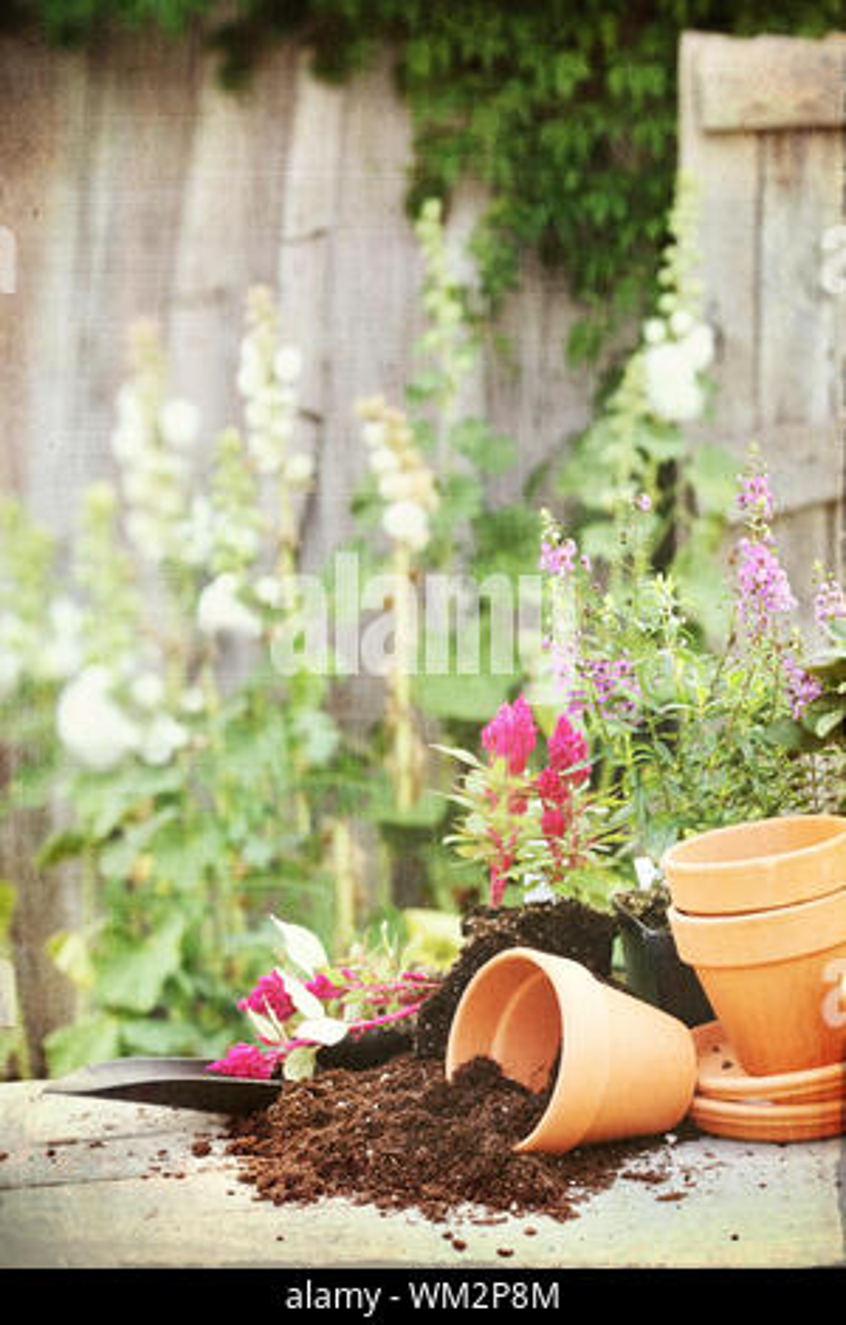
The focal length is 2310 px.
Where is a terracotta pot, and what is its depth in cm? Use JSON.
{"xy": [585, 1047], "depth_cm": 135.5}
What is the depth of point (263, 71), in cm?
169.9
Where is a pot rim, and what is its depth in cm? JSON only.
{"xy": [573, 1041], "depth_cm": 135.4}
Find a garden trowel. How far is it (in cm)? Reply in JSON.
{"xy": [170, 1083], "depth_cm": 145.2}
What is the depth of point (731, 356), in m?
1.805
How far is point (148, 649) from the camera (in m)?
1.729
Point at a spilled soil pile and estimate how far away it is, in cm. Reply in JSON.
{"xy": [427, 1145], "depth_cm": 137.5}
